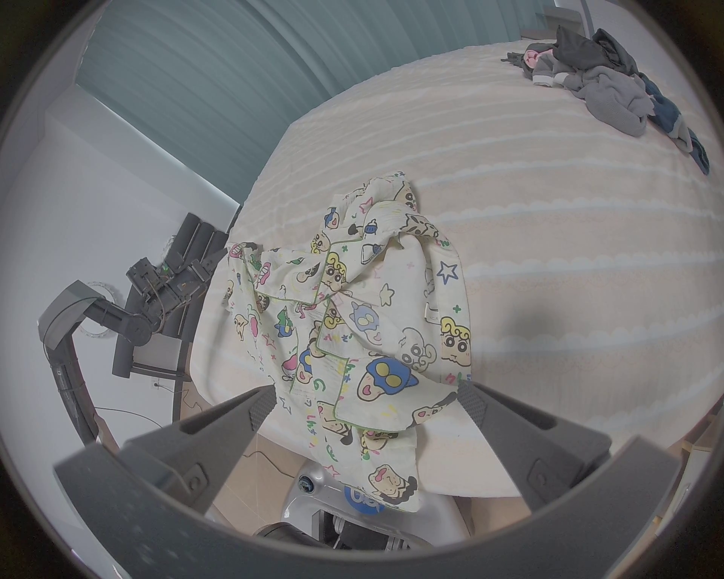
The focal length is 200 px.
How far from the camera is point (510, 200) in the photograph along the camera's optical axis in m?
0.189

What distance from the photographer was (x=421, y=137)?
307 millimetres

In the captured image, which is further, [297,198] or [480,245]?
[297,198]

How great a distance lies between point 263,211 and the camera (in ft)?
1.759

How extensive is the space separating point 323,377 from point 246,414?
138mm

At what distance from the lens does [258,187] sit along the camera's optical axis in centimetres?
69.6

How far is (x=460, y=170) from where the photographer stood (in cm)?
23.8

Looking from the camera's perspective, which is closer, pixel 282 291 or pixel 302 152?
pixel 282 291

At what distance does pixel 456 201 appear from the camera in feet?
0.742

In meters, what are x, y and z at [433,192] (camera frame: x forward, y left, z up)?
(0.249, -0.100, 0.137)

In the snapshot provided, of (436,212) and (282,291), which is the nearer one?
(436,212)

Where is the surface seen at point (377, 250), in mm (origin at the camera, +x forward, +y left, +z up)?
(209, -17, 42)

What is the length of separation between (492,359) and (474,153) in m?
0.289

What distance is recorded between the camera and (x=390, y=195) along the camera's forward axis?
22.9 cm

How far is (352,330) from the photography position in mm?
227

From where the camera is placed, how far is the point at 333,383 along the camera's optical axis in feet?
0.614

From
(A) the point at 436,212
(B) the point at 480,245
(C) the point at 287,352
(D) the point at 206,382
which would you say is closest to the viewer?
(B) the point at 480,245

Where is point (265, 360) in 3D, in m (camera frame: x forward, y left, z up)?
(0.257, 0.141, -0.103)

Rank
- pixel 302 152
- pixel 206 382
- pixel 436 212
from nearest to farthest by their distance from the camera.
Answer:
pixel 436 212 < pixel 206 382 < pixel 302 152

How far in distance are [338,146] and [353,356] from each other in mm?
532

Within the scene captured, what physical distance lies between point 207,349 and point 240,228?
0.417m
